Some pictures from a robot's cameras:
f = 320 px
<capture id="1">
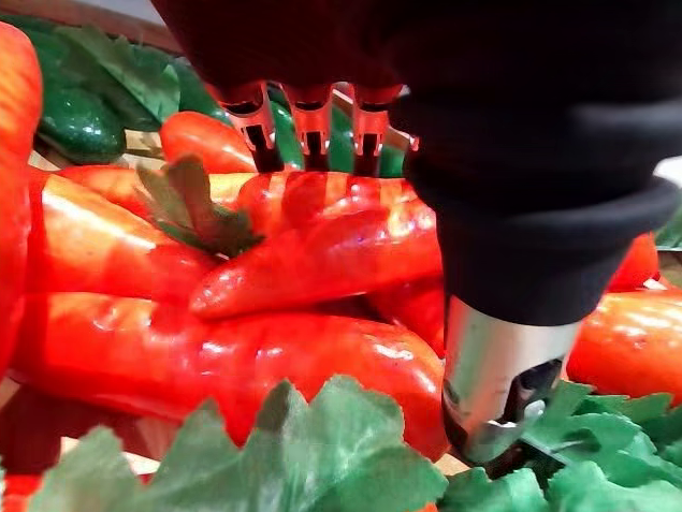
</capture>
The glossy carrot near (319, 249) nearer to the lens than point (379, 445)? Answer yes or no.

No.

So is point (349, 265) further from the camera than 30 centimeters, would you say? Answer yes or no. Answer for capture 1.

No.

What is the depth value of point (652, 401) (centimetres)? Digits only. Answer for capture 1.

11.4

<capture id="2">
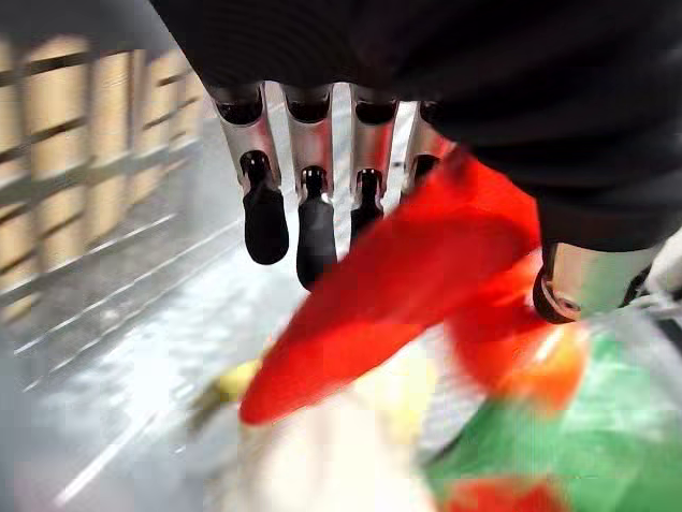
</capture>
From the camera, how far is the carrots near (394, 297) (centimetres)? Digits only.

14.3

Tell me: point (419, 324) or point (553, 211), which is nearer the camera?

point (553, 211)

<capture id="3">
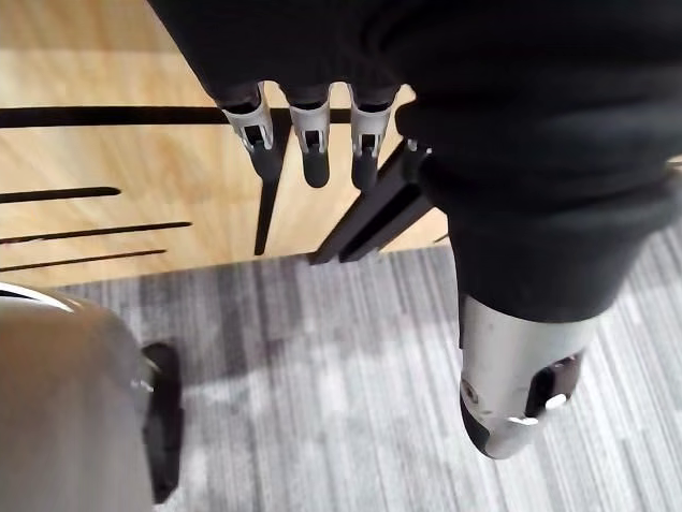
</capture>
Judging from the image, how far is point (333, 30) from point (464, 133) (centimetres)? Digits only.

3.3

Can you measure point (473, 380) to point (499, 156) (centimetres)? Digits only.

9.4

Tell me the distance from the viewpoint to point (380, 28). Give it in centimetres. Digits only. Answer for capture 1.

5.6

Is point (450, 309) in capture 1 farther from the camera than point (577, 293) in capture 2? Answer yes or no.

No.

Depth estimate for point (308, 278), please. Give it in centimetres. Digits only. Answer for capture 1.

12.0

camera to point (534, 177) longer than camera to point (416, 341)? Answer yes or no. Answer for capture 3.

No.

